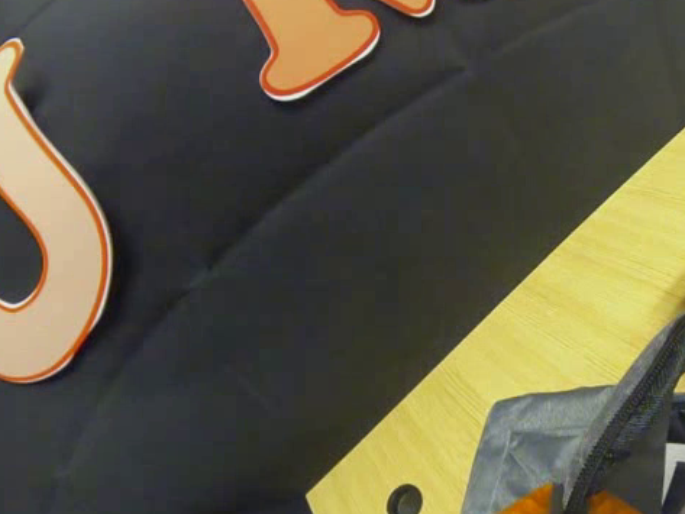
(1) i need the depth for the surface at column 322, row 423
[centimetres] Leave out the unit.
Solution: 56.4
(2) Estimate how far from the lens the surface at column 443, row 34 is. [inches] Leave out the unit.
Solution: 16.8
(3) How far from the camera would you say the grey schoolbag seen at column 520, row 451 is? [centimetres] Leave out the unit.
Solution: 38.1
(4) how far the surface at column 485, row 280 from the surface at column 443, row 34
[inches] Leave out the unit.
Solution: 13.7
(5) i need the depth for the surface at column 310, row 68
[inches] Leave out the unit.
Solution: 15.8
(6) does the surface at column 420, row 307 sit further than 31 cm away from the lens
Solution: yes
